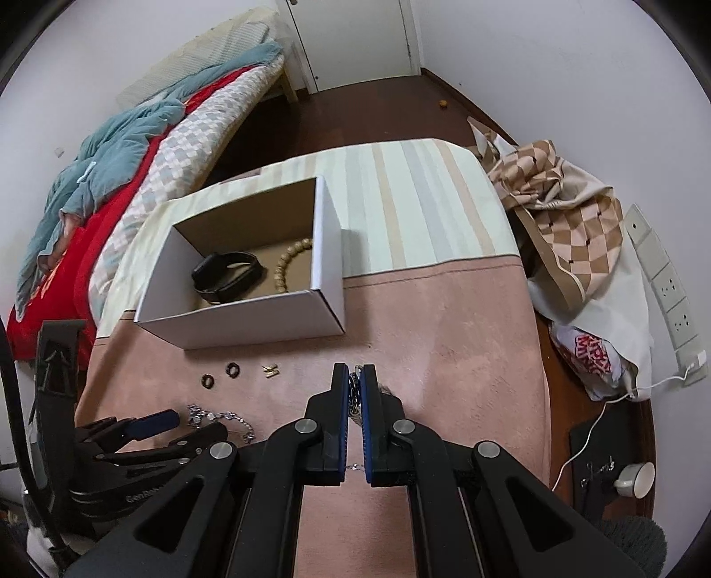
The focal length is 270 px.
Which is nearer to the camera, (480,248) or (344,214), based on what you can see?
(480,248)

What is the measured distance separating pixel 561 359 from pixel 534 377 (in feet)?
1.77

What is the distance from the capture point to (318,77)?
1622mm

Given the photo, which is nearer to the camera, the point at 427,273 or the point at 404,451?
the point at 404,451

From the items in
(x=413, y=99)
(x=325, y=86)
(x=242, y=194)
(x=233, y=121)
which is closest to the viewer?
(x=242, y=194)

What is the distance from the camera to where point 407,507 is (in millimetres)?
147

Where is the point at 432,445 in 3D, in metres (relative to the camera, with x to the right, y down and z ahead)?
(0.021, 0.038, 0.064)

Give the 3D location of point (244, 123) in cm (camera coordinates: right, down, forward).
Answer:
(-85.2, -138.6, 168.1)

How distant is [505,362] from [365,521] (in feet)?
0.51

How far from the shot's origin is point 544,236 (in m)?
0.49

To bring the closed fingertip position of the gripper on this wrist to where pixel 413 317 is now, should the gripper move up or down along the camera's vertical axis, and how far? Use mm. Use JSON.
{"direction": "up", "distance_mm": 24}

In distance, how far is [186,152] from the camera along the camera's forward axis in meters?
0.54

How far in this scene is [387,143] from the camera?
33.3 centimetres

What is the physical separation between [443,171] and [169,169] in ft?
2.03

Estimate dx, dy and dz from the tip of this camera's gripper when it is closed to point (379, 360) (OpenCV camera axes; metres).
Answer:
(0.018, 0.008, 0.074)

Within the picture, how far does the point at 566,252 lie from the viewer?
46.3cm

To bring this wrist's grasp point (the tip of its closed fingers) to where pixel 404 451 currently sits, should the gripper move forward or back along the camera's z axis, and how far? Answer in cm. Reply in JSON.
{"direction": "back", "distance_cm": 6.2}

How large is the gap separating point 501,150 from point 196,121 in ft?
3.13

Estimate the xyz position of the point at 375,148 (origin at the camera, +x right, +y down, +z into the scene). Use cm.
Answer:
(3.0, -21.0, 33.4)

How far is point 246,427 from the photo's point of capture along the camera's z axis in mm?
197

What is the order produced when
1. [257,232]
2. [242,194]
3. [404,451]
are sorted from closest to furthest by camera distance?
[404,451], [257,232], [242,194]

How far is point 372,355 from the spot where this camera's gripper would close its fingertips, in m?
0.08

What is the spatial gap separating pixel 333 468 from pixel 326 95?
225.6 cm

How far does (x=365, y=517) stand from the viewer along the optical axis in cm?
14.8

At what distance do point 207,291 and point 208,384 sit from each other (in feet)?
0.30

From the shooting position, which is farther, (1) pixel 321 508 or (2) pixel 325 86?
(2) pixel 325 86

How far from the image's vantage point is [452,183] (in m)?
0.27
